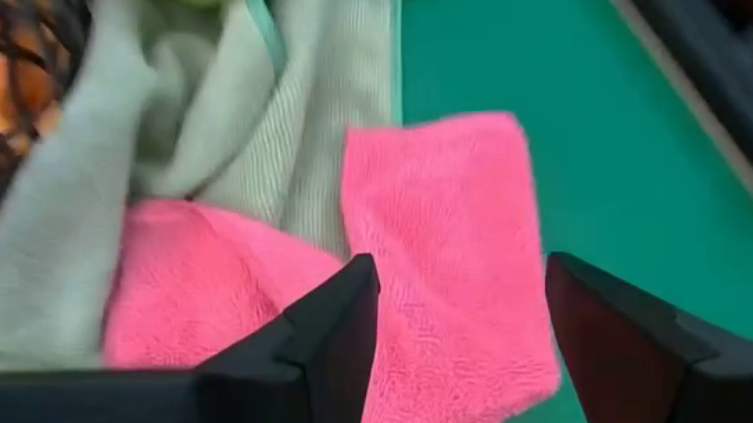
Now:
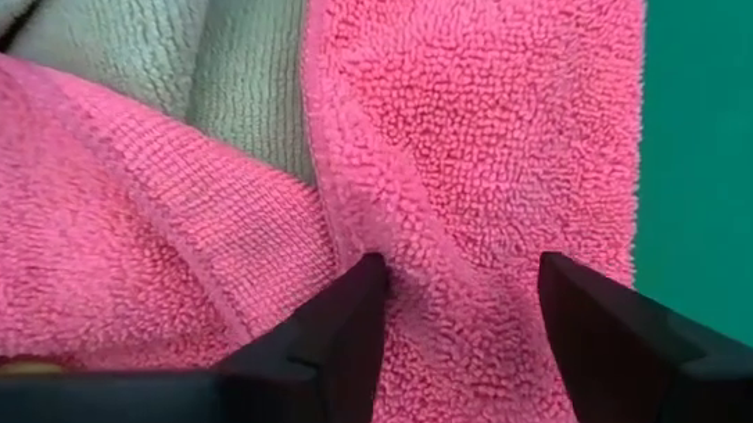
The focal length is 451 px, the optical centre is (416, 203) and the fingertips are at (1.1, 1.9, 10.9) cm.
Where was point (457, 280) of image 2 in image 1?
[438, 313]
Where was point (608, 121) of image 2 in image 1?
[516, 217]
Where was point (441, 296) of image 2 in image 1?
[429, 323]
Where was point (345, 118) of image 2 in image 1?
[365, 223]
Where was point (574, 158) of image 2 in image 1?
[499, 239]
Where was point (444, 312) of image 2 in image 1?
[432, 332]
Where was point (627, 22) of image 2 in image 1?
[518, 164]
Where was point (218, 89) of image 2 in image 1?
[298, 212]
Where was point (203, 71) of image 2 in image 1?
[290, 204]
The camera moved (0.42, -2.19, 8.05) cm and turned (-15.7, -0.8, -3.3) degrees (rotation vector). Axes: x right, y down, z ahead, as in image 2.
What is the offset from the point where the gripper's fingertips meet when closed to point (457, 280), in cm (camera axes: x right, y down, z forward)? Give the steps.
Same point in image 1: (438, 313)
Lens distortion: small
Without the rotation = (438, 313) rotated by (15.7, 0.8, 3.3) degrees = (441, 189)
Disparity in y = 189 - 280 = -91 px
Pixels from centre = 189 - 203 = -14 px
Depth = (focal length * move down - pixels from centre * move ahead) / disparity = (451 * (-2.19) - (-14) * 8.05) / (-91) = (-987.69 - (-112.7)) / (-91) = -874.99 / (-91) = 9.6 cm
Right of the camera = (x - centre x) * depth / focal length = (457 - 416) * 9.6 / 451 = 0.9 cm
Down from the camera = (y - centre y) * depth / focal length = (280 - 203) * 9.6 / 451 = 1.6 cm
From the fingertips = (right, down, depth) - fingertips = (0.9, 1.6, 9.6) - (1.1, 1.9, 10.9) = (-0.2, -0.3, -1.3) cm
Between the fingers? yes
